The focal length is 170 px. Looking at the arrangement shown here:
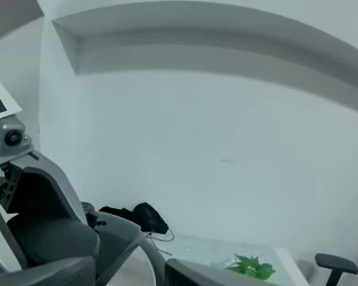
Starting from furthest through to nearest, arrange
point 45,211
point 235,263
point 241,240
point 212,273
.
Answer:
point 241,240
point 235,263
point 45,211
point 212,273

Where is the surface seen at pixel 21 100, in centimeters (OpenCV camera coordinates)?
(-47.0, -16.0, 38.9)

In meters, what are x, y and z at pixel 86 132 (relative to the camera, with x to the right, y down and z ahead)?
(-0.344, -0.049, 0.587)

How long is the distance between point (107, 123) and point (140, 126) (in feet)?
0.403

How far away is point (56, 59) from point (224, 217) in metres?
0.813

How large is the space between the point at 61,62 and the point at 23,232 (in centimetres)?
59.0

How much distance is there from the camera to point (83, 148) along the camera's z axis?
0.590 metres

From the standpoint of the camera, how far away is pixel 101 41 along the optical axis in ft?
1.855

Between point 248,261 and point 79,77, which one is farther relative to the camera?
point 79,77

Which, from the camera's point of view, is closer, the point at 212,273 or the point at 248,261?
the point at 212,273

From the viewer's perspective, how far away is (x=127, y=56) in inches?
22.56

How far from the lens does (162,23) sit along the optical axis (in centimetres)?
52.7

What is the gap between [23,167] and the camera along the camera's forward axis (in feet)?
0.384

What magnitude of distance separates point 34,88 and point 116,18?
0.334 m

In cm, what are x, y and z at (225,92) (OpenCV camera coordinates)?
(15.7, -17.0, 59.0)

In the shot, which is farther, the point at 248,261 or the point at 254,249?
the point at 254,249

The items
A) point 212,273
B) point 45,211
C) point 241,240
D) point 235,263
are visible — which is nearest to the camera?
point 212,273

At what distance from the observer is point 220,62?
22.92 inches

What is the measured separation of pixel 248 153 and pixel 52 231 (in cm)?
61.3

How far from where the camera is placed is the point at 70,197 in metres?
0.144

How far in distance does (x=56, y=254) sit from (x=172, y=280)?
0.081m

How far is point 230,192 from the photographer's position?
612 millimetres

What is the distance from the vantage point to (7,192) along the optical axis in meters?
0.106
